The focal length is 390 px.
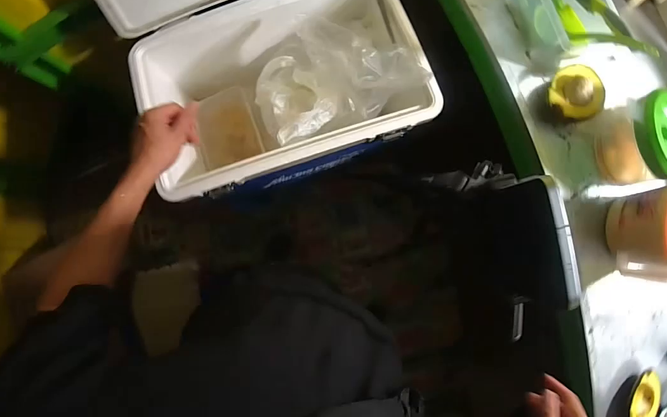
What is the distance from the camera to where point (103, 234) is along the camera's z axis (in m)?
0.412

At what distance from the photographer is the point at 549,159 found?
21.40 inches

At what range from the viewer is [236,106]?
78.3 cm

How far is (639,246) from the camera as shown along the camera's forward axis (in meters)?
0.446

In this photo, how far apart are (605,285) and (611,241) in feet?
0.252

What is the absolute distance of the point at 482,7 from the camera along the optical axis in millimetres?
553

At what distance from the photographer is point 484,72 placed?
592 mm

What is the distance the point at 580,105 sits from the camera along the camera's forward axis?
0.491m

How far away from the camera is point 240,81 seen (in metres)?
0.804

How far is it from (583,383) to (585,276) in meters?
0.205

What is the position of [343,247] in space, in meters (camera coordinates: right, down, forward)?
(0.038, 0.142, 1.421)

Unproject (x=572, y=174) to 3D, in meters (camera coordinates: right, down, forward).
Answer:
(0.385, -0.053, 0.545)

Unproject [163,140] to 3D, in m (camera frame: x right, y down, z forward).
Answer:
(-0.230, -0.093, 0.493)

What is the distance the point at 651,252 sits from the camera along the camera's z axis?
0.419m
